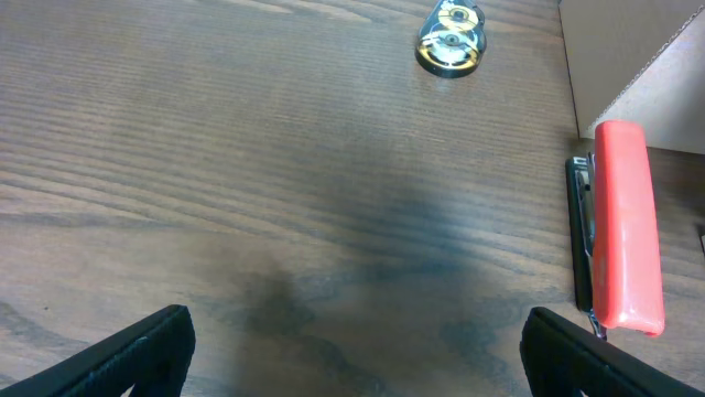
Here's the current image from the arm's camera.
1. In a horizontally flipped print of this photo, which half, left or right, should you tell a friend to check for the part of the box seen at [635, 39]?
Left
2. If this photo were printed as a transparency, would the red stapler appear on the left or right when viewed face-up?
Right
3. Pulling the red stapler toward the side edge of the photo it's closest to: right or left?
Right
